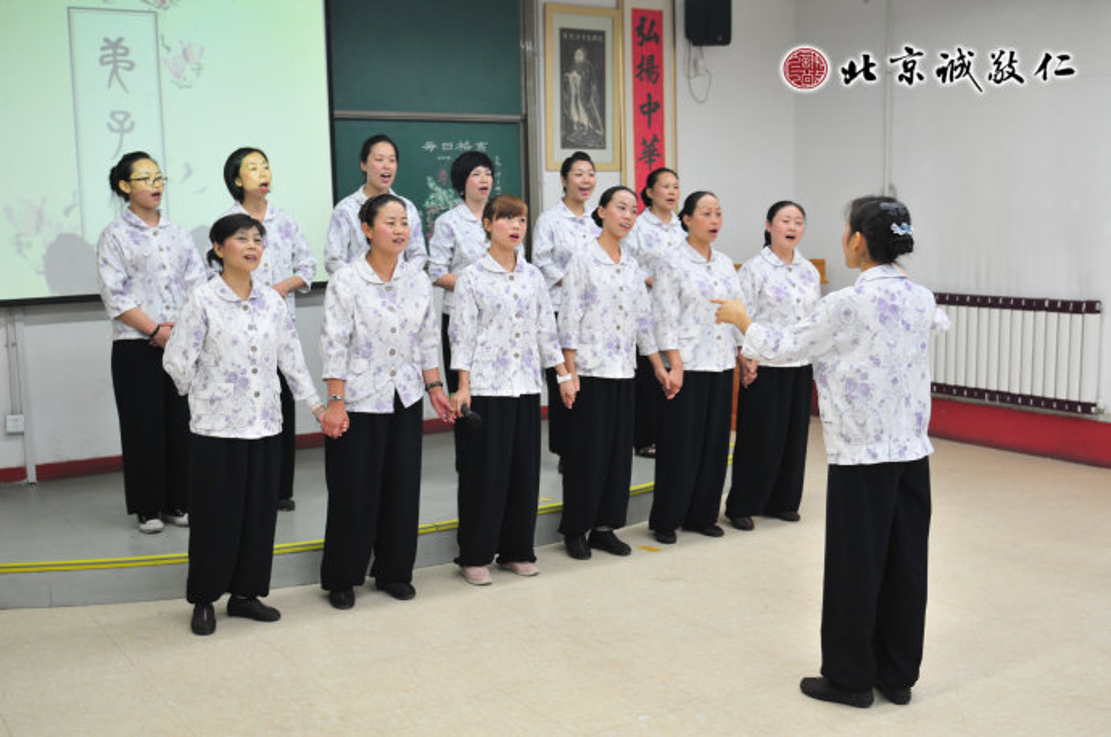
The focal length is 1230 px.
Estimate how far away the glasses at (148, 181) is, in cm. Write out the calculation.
Endpoints: (126, 180), (166, 181)
Real size ≈ 17.4 cm
Size in pixels = √((166 - 126)² + (181 - 180)²) = 40 px
Depth = focal length × real size / size in pixels = 1230 × 17.4 / 40 = 535.0 cm
